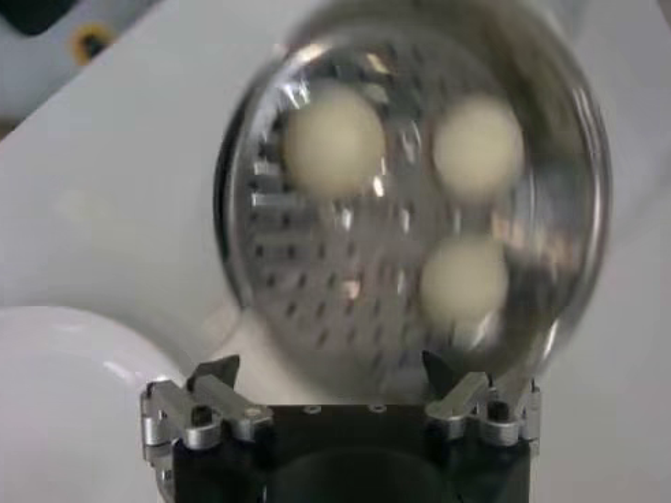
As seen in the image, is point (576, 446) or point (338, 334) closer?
point (338, 334)

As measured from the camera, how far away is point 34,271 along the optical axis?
16.07 inches

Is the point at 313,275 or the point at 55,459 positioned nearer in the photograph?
the point at 313,275

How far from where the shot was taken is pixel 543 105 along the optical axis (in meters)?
0.38

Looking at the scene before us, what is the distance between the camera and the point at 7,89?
807 millimetres

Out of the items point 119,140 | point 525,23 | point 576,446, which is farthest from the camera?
point 576,446

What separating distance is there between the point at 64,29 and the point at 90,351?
702mm

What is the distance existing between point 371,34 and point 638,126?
510 mm

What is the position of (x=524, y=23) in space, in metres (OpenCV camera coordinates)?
(0.133, -0.161, 0.326)

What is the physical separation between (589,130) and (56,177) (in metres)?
0.46

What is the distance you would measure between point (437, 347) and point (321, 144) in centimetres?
20.2

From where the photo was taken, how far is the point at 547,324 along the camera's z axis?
370mm

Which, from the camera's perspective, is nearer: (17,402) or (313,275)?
(313,275)

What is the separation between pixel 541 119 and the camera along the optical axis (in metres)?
0.39

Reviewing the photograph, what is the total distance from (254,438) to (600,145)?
0.34 m

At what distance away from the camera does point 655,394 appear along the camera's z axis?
2.107 ft

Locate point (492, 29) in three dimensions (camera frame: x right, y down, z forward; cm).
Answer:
(11.7, -16.5, 34.3)

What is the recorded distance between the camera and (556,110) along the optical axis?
1.209ft

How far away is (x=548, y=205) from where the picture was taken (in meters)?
0.40

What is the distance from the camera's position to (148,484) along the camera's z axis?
1.480 feet

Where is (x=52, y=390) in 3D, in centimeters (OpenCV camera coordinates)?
(-27.2, 13.3, 41.4)

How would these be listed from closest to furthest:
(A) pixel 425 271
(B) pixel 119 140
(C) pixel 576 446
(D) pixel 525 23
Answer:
(D) pixel 525 23, (A) pixel 425 271, (B) pixel 119 140, (C) pixel 576 446

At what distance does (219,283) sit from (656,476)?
674 millimetres
